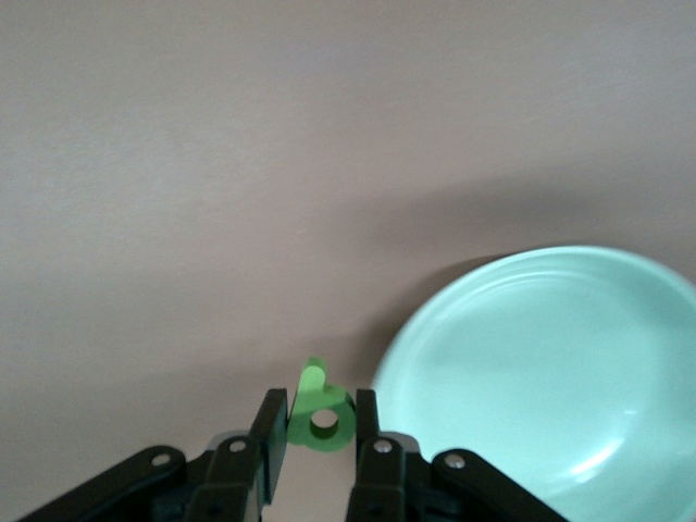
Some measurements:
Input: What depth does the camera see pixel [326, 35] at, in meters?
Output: 0.209 meters
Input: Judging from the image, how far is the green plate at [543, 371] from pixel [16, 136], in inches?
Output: 12.3 inches
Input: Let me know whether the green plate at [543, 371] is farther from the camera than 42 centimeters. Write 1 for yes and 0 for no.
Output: 0
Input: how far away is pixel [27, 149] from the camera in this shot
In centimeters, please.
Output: 21.8 centimeters
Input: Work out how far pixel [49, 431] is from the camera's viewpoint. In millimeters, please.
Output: 250 millimeters
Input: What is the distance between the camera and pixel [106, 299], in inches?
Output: 9.2 inches
